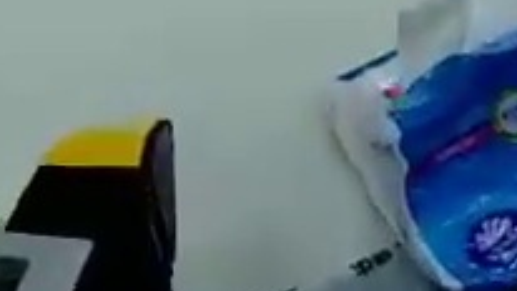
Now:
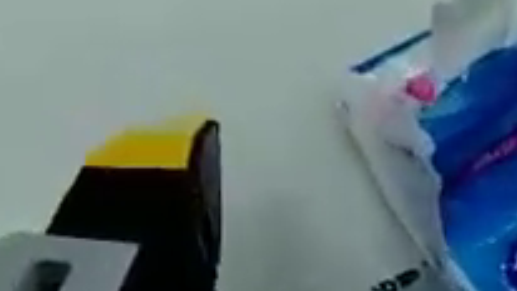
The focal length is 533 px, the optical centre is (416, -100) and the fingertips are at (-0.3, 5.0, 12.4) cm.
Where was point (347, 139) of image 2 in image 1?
[331, 137]
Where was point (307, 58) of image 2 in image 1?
[293, 69]
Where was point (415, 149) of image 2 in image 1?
[388, 143]
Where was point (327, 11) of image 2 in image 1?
[314, 27]
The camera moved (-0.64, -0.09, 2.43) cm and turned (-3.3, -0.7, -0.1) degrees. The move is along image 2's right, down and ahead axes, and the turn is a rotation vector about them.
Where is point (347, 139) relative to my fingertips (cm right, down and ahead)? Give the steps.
In image 1: (331, 137)
Lens distortion: too large to triangulate
Depth ≈ 15.9 cm
Right of the camera ≈ -2.2 cm
Down from the camera ≈ 7.7 cm
From the fingertips = (right, down, depth) - fingertips = (-2.2, 7.7, 15.9) - (-0.3, 5.0, 12.4) = (-1.9, 2.7, 3.5) cm
If I closed now, would that point be between the fingertips? no
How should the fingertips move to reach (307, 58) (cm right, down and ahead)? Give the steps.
In image 1: (293, 69)
Lens distortion: too large to triangulate
Depth ≈ 18.1 cm
Right of the camera ≈ -3.9 cm
Down from the camera ≈ 5.6 cm
From the fingertips = (right, down, depth) - fingertips = (-3.9, 5.6, 18.1) - (-0.3, 5.0, 12.4) = (-3.6, 0.6, 5.7) cm
If I closed now, would that point be between the fingertips? no
